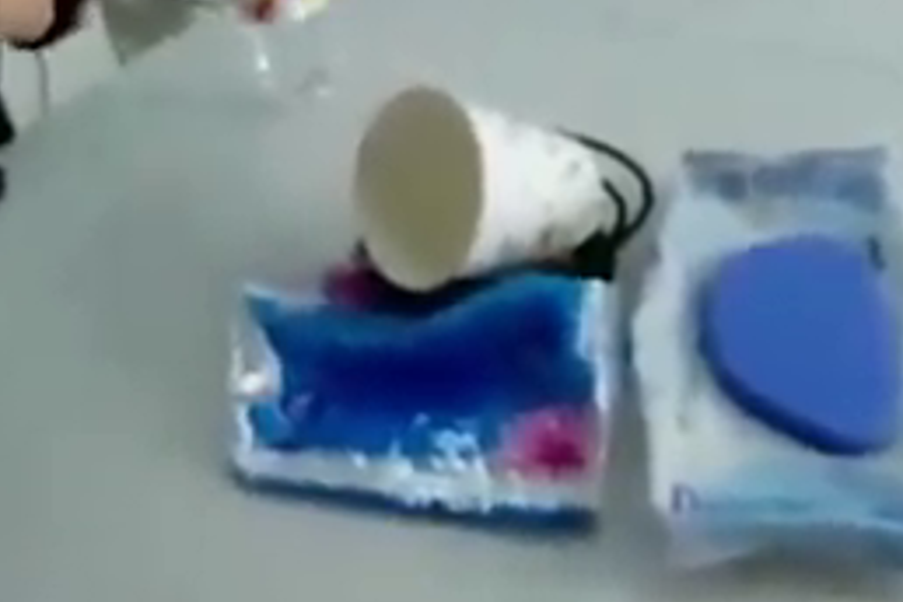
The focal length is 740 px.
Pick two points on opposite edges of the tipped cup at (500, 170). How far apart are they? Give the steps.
Actual size: about 9.3 cm
Edge pixels: (356, 204), (588, 151)
Size in the image = sqrt((588 - 356)^2 + (204 - 151)^2) = 238 px
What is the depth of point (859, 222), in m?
0.304
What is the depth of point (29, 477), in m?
0.251
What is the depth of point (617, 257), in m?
0.315
